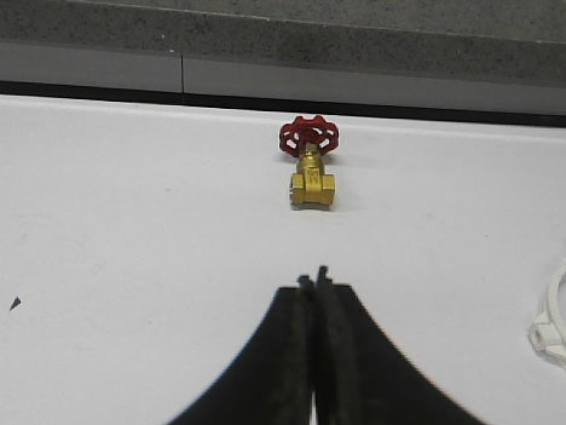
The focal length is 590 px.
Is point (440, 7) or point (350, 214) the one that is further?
point (440, 7)

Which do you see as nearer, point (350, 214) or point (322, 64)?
point (350, 214)

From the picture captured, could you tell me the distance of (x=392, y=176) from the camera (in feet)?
1.707

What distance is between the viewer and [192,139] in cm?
53.5

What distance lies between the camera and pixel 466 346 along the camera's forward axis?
1.303ft

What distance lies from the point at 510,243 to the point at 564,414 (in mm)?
144

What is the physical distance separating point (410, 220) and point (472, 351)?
0.405 ft

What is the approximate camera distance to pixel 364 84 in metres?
0.561

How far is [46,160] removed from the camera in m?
0.498

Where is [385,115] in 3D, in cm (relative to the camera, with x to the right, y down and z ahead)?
(10.2, -9.7, 58.7)

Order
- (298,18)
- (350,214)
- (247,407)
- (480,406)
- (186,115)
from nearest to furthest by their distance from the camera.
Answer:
(247,407)
(480,406)
(350,214)
(298,18)
(186,115)

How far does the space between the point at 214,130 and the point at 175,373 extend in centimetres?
24.9

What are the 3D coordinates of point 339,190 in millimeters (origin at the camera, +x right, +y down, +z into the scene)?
(48, -18, 501)

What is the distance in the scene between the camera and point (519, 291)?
435 millimetres

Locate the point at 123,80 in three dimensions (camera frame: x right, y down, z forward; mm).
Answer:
(-148, -124, 560)

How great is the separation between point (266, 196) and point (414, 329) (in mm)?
162

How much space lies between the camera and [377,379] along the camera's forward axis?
0.085m

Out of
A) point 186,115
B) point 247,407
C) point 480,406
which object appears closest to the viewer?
point 247,407

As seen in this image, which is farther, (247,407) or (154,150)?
(154,150)

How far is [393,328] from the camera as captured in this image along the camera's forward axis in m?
0.404

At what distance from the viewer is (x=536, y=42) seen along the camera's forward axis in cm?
52.3

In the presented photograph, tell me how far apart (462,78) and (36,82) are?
39.8 cm

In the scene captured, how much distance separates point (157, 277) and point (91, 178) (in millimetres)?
120
